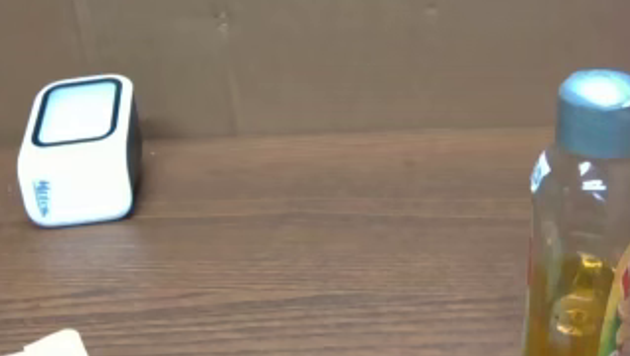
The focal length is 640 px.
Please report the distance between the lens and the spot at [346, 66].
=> 23.8 inches
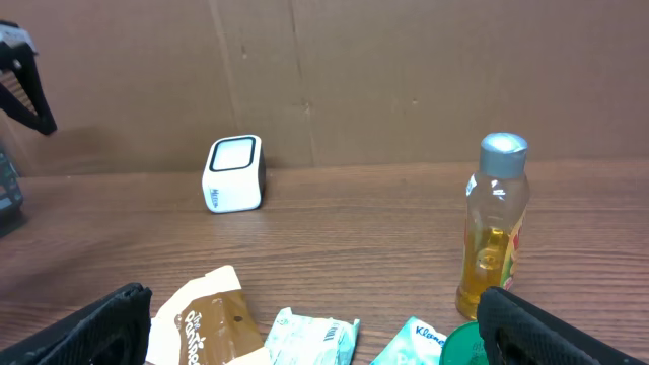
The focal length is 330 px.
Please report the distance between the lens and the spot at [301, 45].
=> 22.1 inches
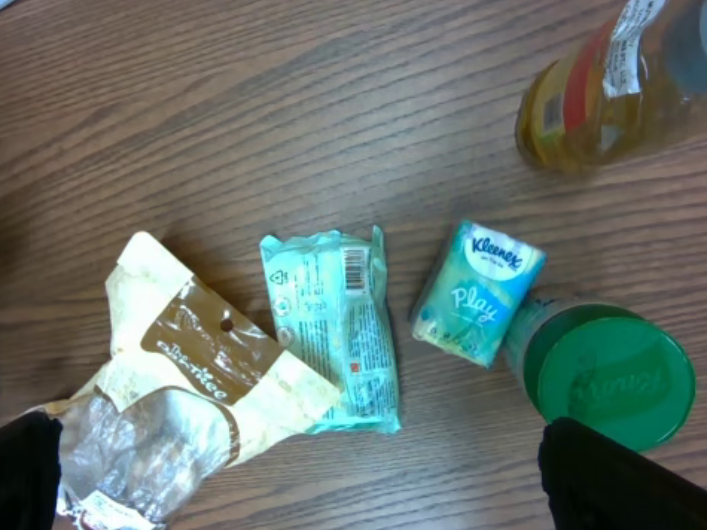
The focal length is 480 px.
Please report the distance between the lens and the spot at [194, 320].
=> 10.6 inches
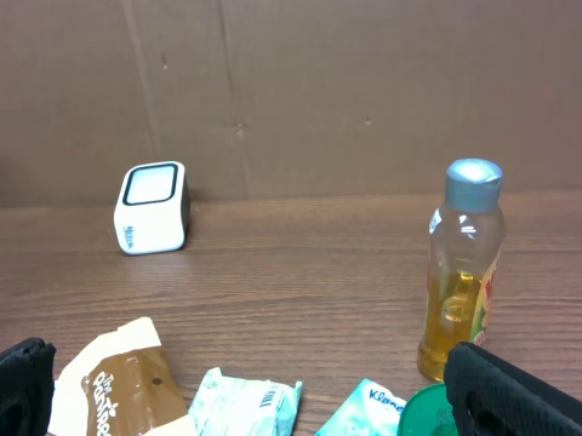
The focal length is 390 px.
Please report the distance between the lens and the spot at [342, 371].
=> 12.6 inches
